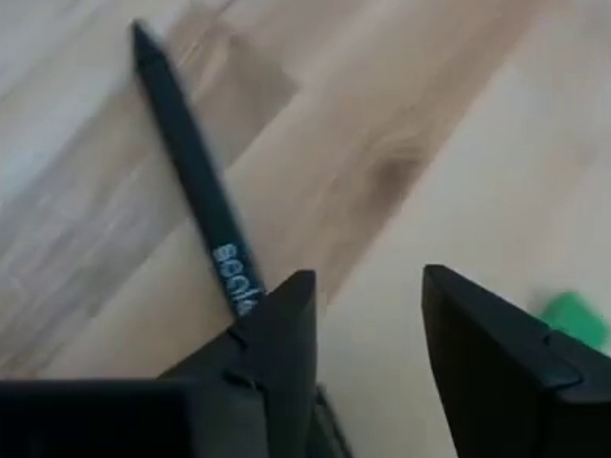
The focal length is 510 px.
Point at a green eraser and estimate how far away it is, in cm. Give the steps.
Pixel: (571, 316)
Endpoints: (549, 303), (609, 332)
Apparent span = sqrt((609 - 549)**2 + (332 - 303)**2) = 67 px
Physical span ~ 2.0 cm
Distance = focal length * physical span / apparent span = 510 * 2.0 / 67 = 15.2 cm
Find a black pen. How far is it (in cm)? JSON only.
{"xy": [221, 232], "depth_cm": 12.9}
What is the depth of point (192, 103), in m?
0.137
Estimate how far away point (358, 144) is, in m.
0.147
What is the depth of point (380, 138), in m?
0.150
